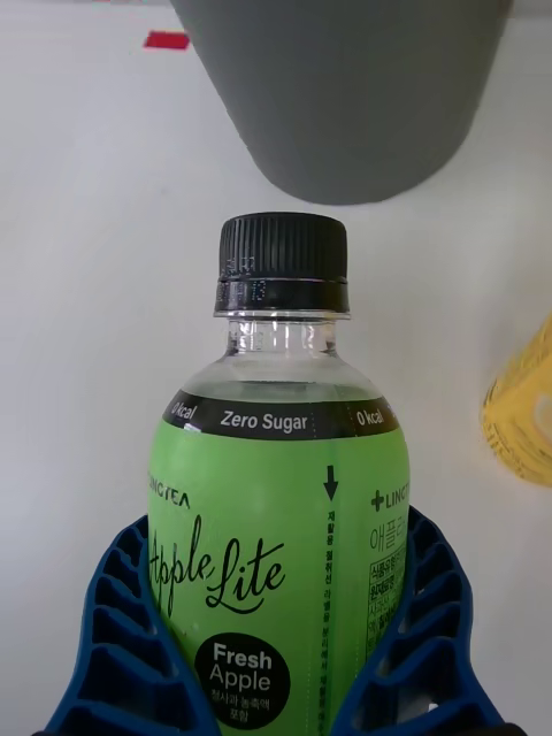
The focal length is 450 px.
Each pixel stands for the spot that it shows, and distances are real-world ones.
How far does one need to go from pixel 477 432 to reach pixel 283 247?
0.171 m

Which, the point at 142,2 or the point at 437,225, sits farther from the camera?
the point at 142,2

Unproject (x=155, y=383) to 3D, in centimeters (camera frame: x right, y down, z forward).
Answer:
(-7.4, 0.9, 28.3)

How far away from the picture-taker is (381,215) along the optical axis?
0.279m

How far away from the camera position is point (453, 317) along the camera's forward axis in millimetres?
250

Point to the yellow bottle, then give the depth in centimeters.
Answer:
(523,414), 16.3 centimeters

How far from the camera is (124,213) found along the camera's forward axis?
32.9 cm

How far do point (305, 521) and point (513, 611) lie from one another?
0.172m

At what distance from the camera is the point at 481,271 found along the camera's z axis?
0.834 ft

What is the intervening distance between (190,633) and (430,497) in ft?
0.529

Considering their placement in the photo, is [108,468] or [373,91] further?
[108,468]

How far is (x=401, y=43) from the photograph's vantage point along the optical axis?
0.175 metres

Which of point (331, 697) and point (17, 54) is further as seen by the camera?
point (17, 54)

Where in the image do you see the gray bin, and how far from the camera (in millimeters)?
[345,104], 206 millimeters

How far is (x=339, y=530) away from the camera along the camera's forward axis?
95mm

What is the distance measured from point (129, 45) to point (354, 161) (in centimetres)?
27.0

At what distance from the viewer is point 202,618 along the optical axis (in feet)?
0.319

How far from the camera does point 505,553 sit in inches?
8.36

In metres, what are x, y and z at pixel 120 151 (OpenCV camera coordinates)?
(-0.120, -0.170, 0.349)
